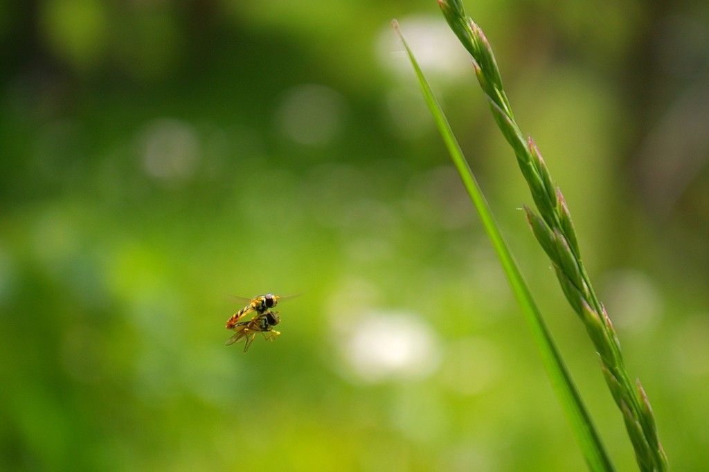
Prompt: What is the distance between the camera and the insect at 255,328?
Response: About 16.1 cm.

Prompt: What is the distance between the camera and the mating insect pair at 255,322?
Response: About 16.3 cm.

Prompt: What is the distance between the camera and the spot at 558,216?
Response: About 10.7 cm.

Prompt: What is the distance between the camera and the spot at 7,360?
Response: About 20.9 cm.

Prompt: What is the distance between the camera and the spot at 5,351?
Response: About 21.1 cm.

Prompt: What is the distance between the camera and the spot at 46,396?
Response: About 19.8 cm.

